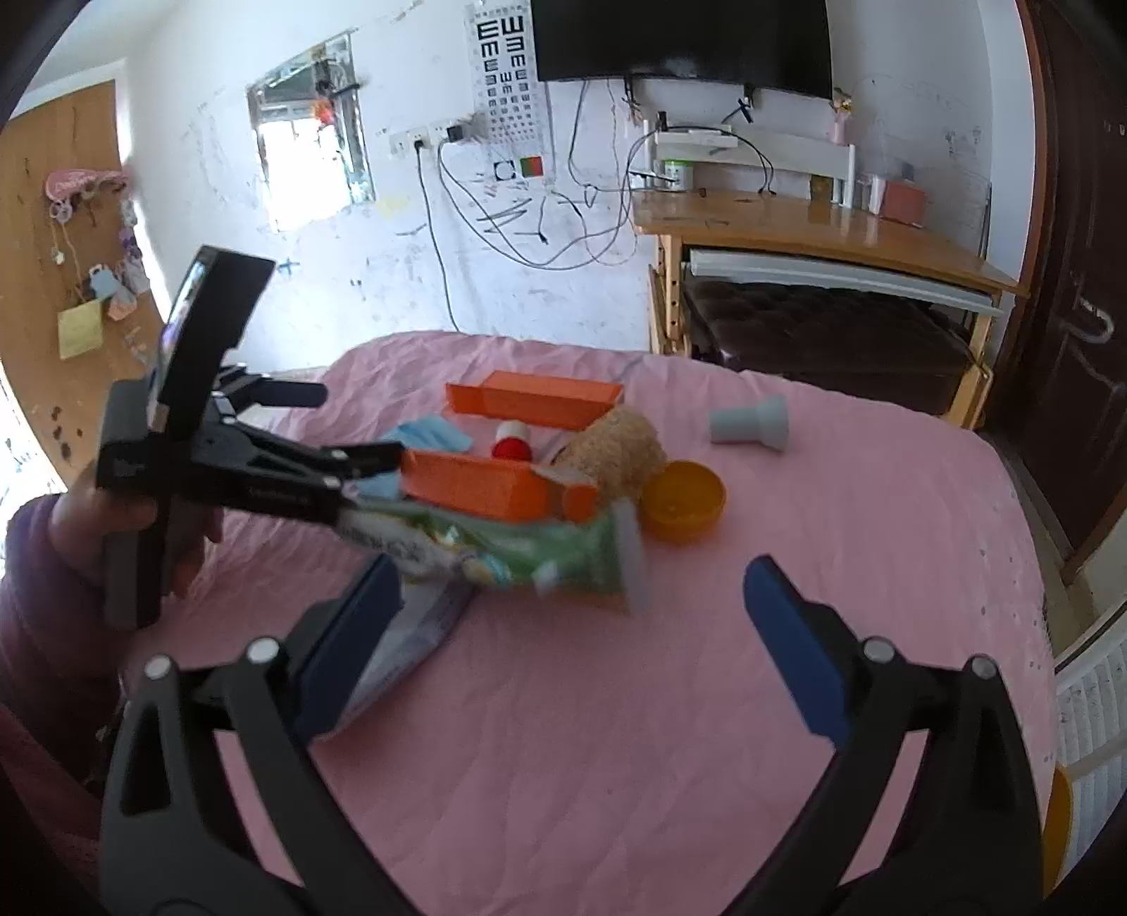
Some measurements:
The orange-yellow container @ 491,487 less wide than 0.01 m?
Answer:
No.
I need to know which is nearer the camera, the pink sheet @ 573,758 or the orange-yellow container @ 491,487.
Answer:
That would be the pink sheet.
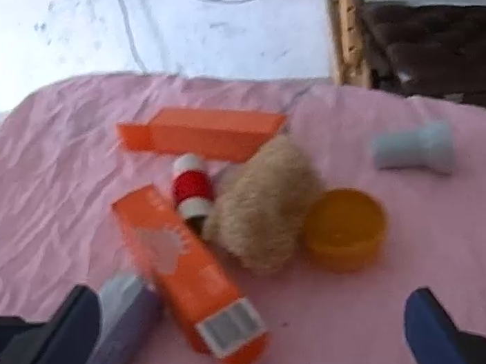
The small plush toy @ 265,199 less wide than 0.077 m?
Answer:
Yes.
